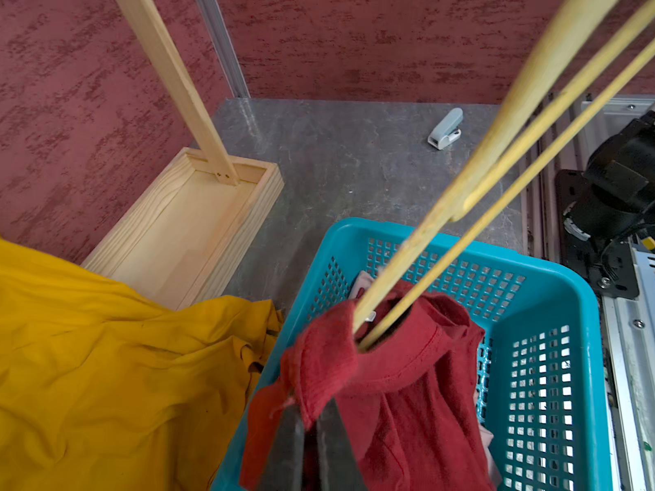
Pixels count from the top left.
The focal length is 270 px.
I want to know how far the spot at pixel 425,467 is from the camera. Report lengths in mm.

192 mm

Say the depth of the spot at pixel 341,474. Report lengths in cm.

6 cm

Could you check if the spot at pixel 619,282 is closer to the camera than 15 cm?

No

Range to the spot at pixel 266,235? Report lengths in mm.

488 mm

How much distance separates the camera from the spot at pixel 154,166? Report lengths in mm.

585 mm

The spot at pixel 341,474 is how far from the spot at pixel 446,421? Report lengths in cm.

18 cm

